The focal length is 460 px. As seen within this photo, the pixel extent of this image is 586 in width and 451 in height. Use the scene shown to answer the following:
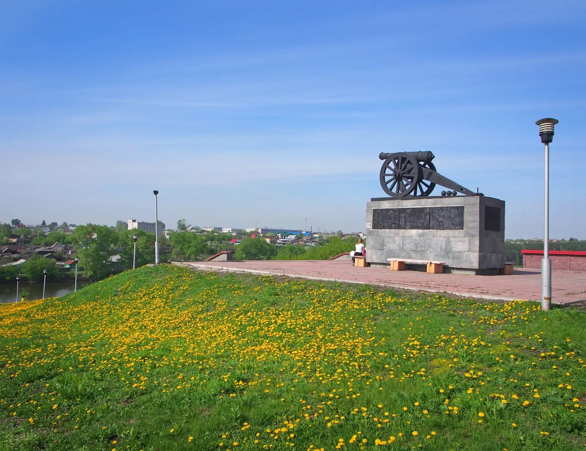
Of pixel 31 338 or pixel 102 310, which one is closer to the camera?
pixel 31 338

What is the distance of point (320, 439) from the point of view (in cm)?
471

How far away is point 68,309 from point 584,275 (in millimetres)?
18688

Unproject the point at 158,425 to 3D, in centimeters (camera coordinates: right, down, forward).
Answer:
(-154, 229, 530)

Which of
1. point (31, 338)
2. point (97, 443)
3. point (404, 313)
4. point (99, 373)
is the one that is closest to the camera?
point (97, 443)

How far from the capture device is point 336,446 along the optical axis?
14.8 feet

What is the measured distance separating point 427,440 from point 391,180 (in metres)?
15.7

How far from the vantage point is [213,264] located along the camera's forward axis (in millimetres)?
19906

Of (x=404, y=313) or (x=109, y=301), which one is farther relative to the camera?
(x=109, y=301)

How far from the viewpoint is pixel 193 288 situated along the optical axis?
15.0 m

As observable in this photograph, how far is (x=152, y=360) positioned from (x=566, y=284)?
1132 cm

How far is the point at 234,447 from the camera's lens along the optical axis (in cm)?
468

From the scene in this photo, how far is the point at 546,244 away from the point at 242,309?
6.73 m

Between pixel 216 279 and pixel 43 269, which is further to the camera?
pixel 43 269

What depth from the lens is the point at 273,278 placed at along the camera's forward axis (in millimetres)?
14562

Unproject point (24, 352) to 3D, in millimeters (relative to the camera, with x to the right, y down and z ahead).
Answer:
(-5745, 2708, 9883)

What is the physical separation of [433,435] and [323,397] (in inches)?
60.7

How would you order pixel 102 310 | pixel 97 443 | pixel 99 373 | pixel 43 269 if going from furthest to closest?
pixel 43 269 > pixel 102 310 > pixel 99 373 > pixel 97 443

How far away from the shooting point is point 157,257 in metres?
24.0

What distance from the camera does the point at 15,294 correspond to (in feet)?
193

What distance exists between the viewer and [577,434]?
4441 millimetres

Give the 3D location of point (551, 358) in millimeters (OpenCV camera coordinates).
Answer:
(3557, 1833, 6355)

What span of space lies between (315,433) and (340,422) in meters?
0.31
